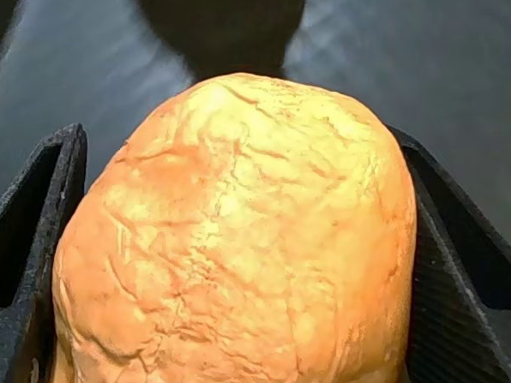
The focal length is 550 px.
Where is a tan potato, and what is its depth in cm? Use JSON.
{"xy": [233, 260], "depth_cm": 7.9}
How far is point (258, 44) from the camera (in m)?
0.207
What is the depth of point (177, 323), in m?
0.077
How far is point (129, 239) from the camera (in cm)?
8.4
